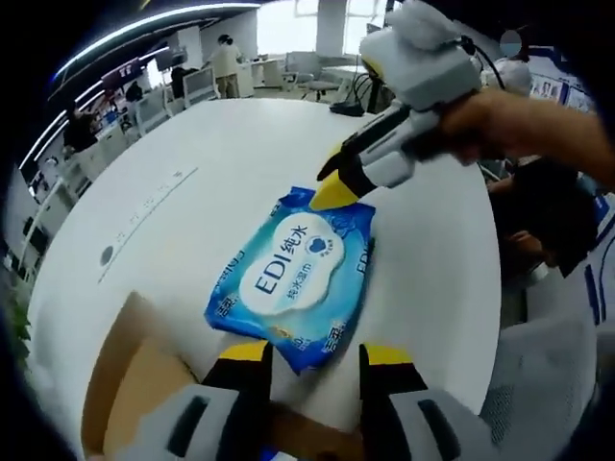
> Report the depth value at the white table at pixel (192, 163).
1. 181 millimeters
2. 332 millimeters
2
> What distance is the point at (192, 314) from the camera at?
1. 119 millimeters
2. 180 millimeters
2
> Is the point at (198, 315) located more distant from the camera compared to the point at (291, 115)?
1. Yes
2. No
2
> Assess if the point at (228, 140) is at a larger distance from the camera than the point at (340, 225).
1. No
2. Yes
2
